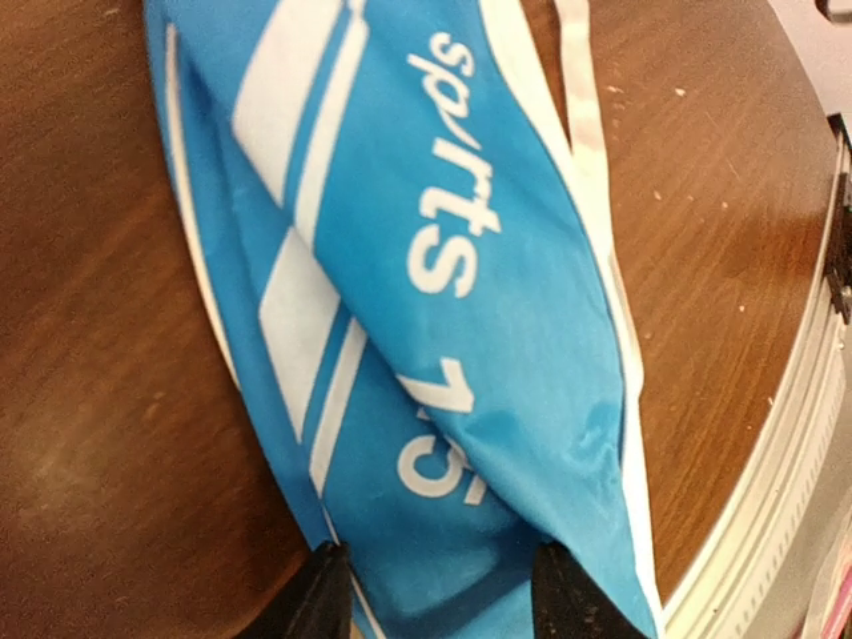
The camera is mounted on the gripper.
How far must the jaws travel forward to reach the level of the bag at column 453, row 266 in m? Answer in JSON.

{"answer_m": 0.036}

In the gripper frame, how far must I translate up or down so I'm aligned with the bag at column 453, row 266 in m? Answer in JSON. Positive means up.

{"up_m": 0.058}

How far left or right should I steer the arm to line up with the bag at column 453, row 266 in m? Answer in JSON. Use signs: + is right.

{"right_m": 0.002}

